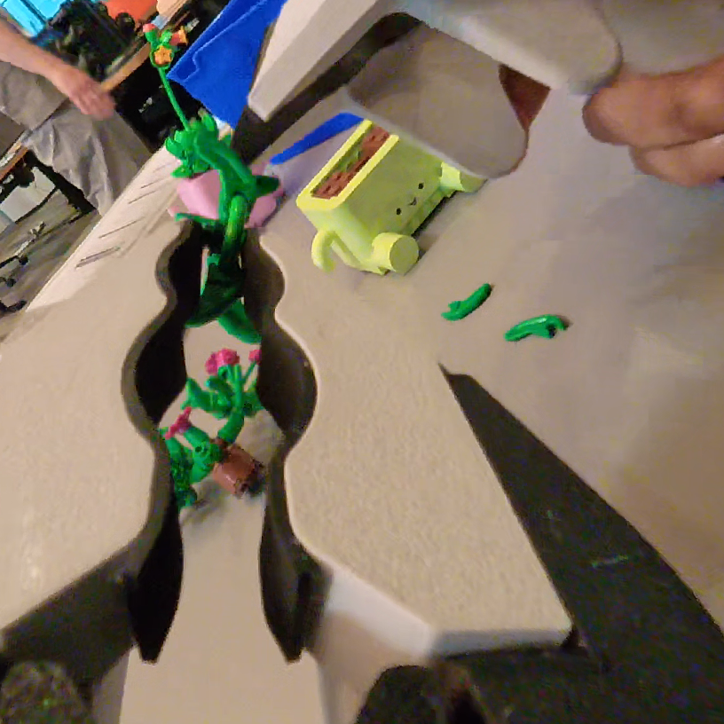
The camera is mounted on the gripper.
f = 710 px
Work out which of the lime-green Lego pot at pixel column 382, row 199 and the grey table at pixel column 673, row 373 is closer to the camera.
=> The grey table, it seems.
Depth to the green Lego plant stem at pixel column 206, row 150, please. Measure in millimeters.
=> 144 millimeters or so.
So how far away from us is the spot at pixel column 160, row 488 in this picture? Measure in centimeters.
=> Roughly 7.7 centimeters.
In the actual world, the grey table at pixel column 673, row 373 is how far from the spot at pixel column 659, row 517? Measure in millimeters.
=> Looks like 41 millimeters.
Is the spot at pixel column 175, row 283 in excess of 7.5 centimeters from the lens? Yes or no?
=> yes
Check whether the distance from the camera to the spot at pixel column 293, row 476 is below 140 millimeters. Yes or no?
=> yes
